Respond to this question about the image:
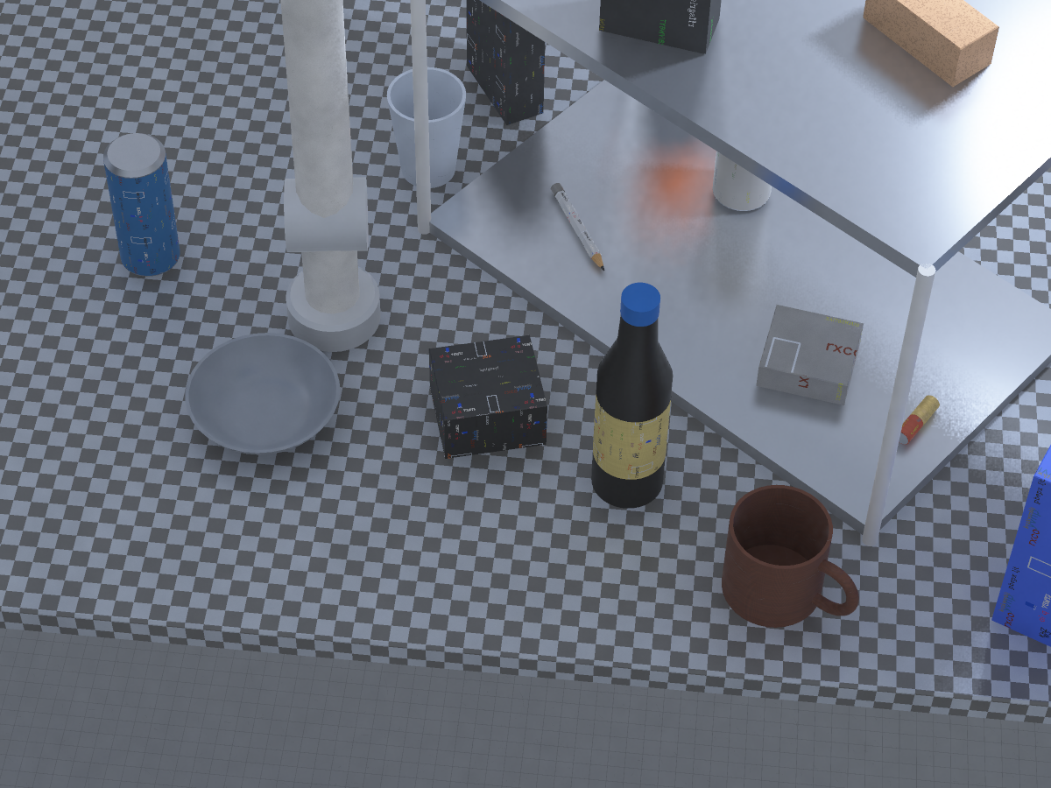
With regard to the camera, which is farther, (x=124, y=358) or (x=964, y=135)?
(x=124, y=358)

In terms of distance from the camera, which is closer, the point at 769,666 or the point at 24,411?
the point at 769,666

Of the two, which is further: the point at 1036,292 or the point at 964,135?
the point at 1036,292

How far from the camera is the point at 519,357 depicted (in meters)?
2.04

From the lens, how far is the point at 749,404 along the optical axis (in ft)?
6.75

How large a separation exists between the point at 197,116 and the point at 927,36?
75.9cm

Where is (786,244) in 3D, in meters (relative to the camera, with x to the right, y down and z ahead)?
(0.234, -0.134, 2.173)

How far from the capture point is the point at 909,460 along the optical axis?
2021 millimetres

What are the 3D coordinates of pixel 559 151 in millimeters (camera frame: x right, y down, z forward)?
(31, -224, 2242)

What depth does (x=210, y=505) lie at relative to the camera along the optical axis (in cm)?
200.1

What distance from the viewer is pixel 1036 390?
2089mm

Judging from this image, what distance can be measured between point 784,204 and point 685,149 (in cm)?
11.1

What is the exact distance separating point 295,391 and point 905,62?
58.9cm

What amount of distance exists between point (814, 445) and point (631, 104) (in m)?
0.43

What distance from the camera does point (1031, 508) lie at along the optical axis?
181.6cm

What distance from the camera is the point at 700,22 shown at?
1841mm

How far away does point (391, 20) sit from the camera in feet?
7.78
